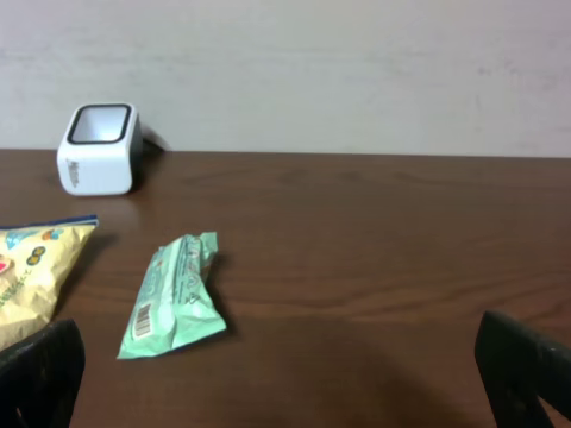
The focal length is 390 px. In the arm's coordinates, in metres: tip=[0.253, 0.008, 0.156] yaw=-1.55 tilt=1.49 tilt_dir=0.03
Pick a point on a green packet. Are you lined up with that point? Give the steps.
Green packet: pixel (176, 319)
Where the gripper would land if lowered straight down: below the picture
Gap right in the picture ~ -0.072 m
Gap up in the picture ~ 0.139 m
Picture right, in the arm's axes = (cos(yaw), sin(yaw)) = (cos(-1.55), sin(-1.55)) = (0.021, -1.000)
Picture up, in the arm's axes = (-sin(yaw), cos(yaw)) = (1.000, 0.021)
Move = gap right * picture right + gap up * picture up = -0.072 * (0.021, -1.000) + 0.139 * (1.000, 0.021) = (0.137, 0.075) m
New position = tip + move = (0.253, 0.008) + (0.137, 0.075) = (0.390, 0.083) m
Distance to move = sqrt(0.137**2 + 0.075**2) = 0.156 m
Lined up (within 0.02 m)? 0.156 >= 0.02, so no
